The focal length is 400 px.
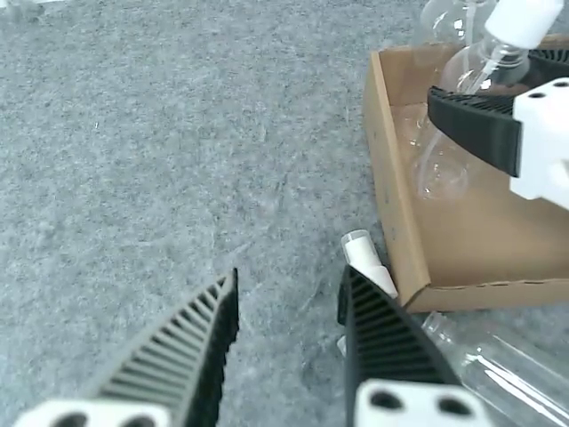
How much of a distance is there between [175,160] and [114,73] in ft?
0.352

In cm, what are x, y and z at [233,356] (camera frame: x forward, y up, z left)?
(22.1, -7.7, 2.8)

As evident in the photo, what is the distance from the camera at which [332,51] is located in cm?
32.8

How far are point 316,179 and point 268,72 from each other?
0.354 ft

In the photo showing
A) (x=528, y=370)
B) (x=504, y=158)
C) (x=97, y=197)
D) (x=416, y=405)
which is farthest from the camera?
(x=97, y=197)

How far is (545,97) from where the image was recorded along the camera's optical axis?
0.452 ft

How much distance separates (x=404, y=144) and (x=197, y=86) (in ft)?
0.542

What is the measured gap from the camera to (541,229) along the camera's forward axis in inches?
9.67

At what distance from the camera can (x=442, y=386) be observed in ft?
0.258

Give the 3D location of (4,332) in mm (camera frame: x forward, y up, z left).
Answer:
(234, -68, 164)

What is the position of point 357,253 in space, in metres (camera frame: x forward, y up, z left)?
(0.230, -0.022, -0.042)

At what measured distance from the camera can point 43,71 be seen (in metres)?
0.335

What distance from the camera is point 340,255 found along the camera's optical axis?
245 mm

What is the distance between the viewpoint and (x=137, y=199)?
271mm

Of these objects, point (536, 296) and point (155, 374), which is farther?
point (536, 296)

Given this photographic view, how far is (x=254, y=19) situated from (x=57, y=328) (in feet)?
0.935

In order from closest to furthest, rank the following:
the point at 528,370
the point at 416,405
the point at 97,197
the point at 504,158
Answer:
1. the point at 416,405
2. the point at 504,158
3. the point at 528,370
4. the point at 97,197

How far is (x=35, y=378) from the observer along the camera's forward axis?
22.2 centimetres

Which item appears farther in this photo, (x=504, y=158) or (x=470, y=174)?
(x=470, y=174)

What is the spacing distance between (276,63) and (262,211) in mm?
135

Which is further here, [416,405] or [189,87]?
[189,87]

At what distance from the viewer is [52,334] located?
232 mm

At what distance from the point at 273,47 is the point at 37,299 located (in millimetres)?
252
